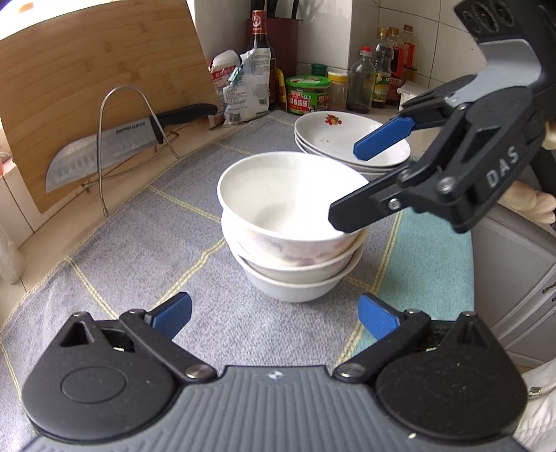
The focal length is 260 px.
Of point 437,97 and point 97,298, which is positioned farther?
point 97,298

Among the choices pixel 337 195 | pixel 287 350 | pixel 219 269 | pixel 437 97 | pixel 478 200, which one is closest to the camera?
pixel 478 200

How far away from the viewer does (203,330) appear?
19.5cm

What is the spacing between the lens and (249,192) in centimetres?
20.6

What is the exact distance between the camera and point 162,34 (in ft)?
0.975

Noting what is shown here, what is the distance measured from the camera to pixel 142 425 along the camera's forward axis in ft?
0.117

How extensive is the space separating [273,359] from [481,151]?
0.605ft

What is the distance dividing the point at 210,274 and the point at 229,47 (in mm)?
546

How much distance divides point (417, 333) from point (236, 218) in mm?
109

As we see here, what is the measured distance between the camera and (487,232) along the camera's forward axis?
0.507 metres

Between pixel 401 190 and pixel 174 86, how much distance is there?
1.288ft

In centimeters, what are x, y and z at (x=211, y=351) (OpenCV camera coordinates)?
(-4.9, 9.2, 18.3)

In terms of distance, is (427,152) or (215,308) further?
(215,308)

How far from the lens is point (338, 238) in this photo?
0.459ft

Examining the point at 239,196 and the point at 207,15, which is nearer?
the point at 239,196

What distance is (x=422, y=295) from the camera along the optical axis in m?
0.219

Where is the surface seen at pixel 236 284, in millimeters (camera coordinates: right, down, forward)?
(-34, 46, 229)

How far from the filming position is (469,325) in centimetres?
7.2

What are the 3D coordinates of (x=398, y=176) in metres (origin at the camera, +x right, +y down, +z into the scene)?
(0.052, -0.024, 0.098)

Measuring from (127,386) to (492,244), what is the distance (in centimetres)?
76.0

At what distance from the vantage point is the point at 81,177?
0.841ft

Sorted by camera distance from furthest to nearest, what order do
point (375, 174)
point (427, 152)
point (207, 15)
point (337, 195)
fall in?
1. point (207, 15)
2. point (375, 174)
3. point (337, 195)
4. point (427, 152)

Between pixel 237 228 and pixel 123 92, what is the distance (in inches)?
11.70
